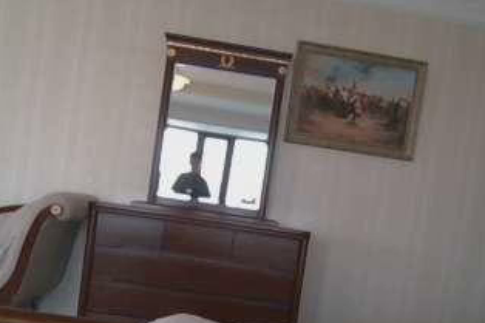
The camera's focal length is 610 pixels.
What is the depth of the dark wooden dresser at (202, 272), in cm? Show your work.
True span ≈ 113.0 cm
Endpoints: (85, 259), (300, 283)
Apparent span = sqrt((300 - 85)^2 + (283 - 259)^2) = 216 px
Depth = focal length * true span / apparent span = 610 * 113.0 / 216 = 319.1 cm
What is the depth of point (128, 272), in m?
3.19
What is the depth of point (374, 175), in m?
3.78
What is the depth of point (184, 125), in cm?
360.3
